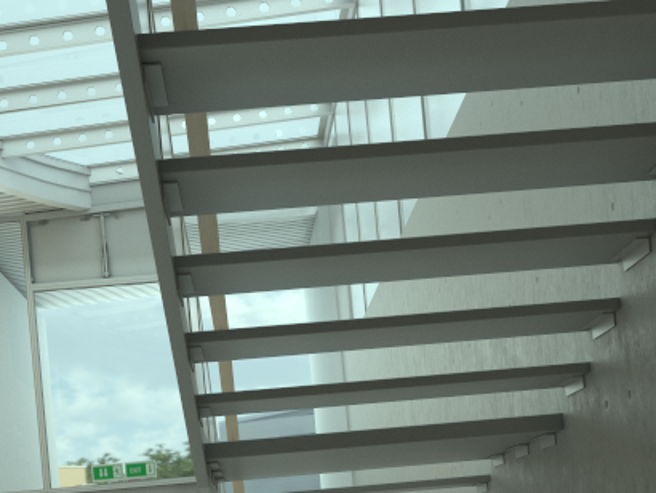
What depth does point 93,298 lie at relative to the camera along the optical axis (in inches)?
695

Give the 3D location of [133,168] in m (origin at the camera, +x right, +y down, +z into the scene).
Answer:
(-2.49, -0.94, 18.04)

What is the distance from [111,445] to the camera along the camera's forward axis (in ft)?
56.6

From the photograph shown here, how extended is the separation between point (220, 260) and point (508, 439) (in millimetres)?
2220

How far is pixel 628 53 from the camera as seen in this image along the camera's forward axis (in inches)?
147

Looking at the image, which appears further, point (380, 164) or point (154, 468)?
point (154, 468)

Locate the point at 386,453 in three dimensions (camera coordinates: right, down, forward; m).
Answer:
(0.27, 0.95, 6.23)

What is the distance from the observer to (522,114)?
6.26m

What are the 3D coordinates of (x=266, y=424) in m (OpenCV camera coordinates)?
(-0.79, 2.28, 17.41)

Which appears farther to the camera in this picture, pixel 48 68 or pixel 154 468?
pixel 154 468

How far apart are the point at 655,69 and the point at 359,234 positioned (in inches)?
419

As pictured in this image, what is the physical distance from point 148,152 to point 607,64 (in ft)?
4.07

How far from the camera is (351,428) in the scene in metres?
16.9

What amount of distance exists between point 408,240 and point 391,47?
93 cm

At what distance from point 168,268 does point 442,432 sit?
1.95 metres

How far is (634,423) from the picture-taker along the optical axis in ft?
15.4

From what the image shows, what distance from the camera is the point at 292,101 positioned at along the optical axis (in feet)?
12.6

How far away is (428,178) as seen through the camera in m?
4.13

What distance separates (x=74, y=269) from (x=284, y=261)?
13.8 m

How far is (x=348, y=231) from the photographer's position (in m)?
15.8

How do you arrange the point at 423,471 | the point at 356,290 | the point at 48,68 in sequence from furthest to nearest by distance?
1. the point at 356,290
2. the point at 48,68
3. the point at 423,471

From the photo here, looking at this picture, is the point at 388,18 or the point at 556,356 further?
the point at 556,356

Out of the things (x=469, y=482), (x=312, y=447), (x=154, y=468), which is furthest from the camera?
(x=154, y=468)
